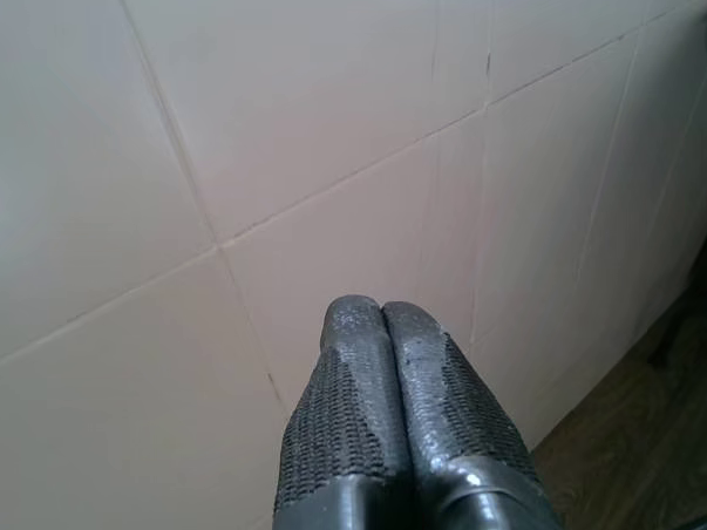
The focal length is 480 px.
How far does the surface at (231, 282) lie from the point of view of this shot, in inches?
It's roughly 9.7 in from the lens.

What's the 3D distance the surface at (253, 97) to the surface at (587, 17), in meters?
It's about 0.268 m.

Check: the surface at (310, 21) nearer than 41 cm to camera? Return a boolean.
true

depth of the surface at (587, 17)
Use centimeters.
Roughly 33.7 cm from the viewpoint.

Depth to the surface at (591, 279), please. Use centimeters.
The depth is 60.5 cm.

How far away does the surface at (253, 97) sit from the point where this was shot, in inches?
8.0 in.

